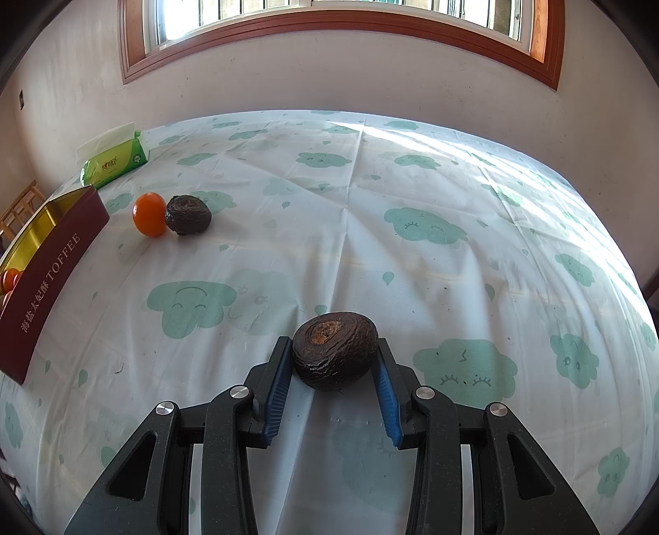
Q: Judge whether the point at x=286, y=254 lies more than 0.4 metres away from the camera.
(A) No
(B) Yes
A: A
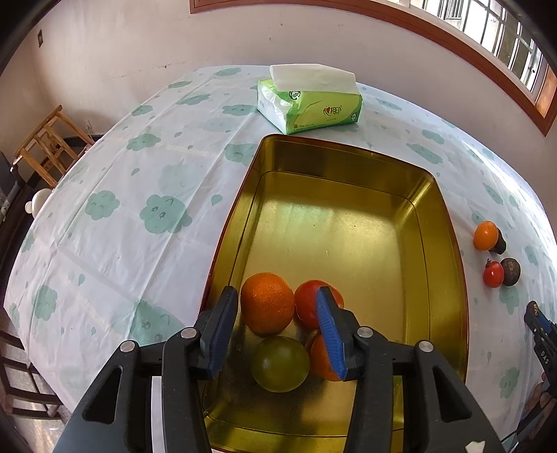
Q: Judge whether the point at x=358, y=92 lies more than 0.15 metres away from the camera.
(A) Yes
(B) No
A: A
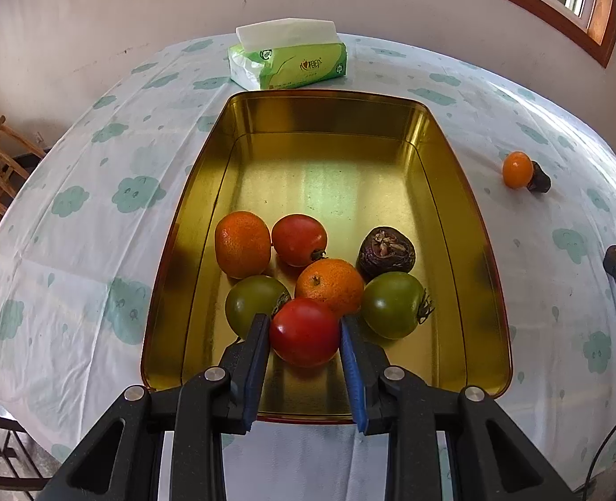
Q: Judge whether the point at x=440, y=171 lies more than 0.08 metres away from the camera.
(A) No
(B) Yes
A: B
